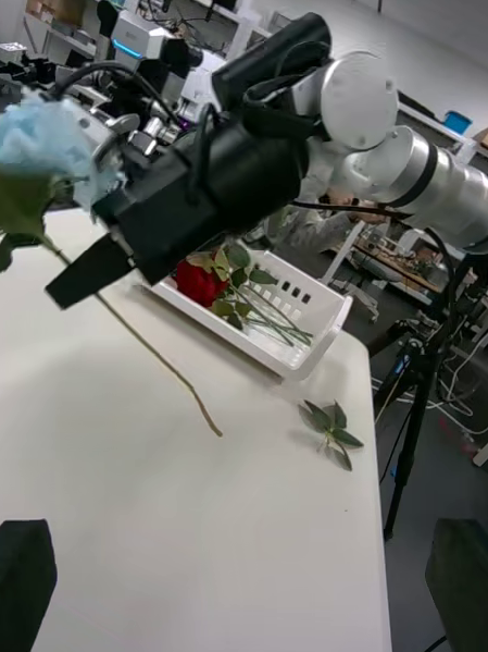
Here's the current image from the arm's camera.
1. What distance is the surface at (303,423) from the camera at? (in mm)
626 mm.
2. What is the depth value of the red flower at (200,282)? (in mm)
Depth: 727 mm.
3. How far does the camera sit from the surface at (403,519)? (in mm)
It's about 1835 mm away.
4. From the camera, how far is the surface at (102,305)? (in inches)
About 25.3 in.
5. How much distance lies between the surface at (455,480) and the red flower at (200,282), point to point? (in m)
Best guess: 2.178 m.
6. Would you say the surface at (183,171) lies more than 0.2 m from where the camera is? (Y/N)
Y
